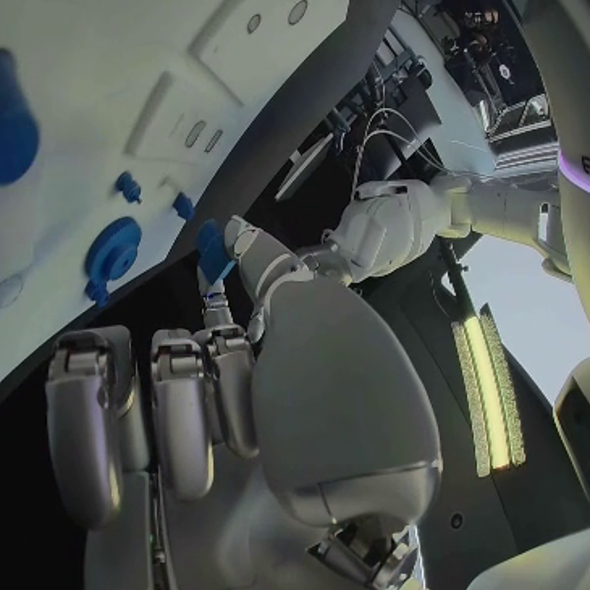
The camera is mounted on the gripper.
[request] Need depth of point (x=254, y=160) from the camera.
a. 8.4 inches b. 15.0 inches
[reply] b. 15.0 inches
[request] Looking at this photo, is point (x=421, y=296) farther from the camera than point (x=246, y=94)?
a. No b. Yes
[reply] b. Yes
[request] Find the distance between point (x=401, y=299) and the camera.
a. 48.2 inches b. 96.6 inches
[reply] b. 96.6 inches
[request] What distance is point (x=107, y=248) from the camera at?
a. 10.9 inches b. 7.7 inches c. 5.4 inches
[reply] c. 5.4 inches
